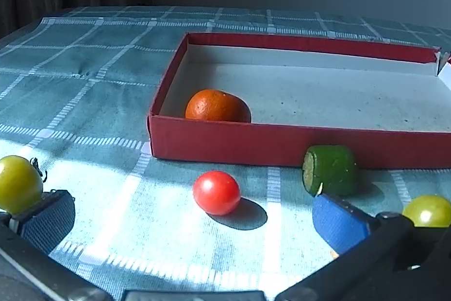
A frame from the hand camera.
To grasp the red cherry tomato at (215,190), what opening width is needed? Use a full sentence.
From the image, the width of the red cherry tomato at (215,190) is estimated at 2.7 centimetres.
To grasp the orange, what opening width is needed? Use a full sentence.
From the image, the width of the orange is estimated at 2.0 centimetres.
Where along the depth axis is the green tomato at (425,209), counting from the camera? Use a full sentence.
The camera sees the green tomato at (425,209) at a depth of 16.1 centimetres.
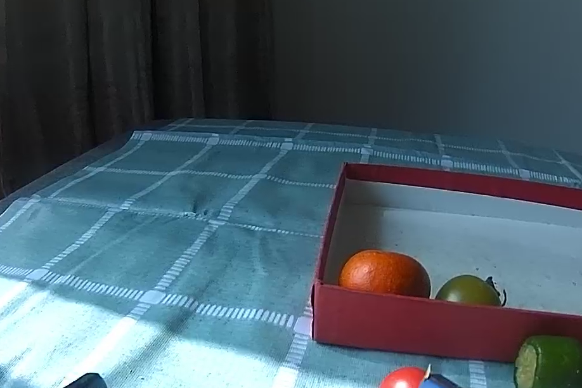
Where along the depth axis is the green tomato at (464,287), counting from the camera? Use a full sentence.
The camera sees the green tomato at (464,287) at a depth of 21.8 centimetres.
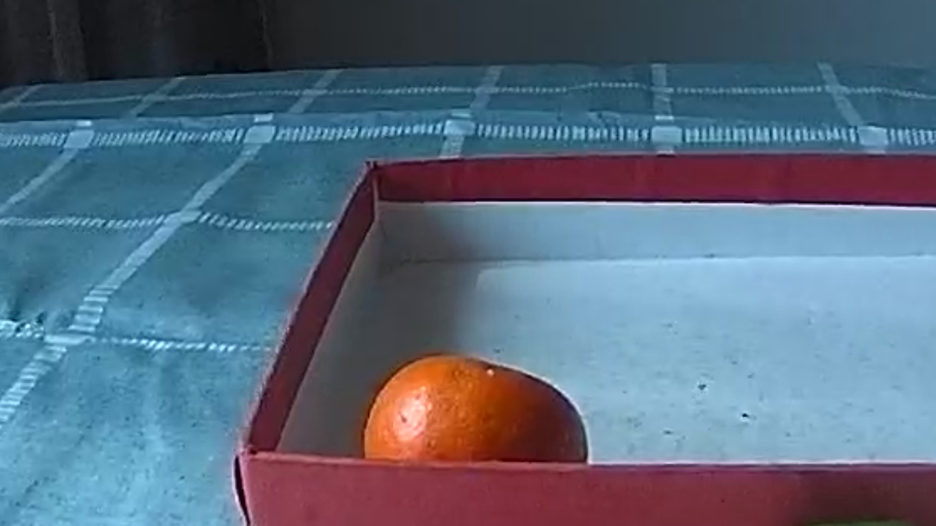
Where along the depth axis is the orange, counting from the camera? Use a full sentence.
The camera sees the orange at a depth of 24.5 centimetres.
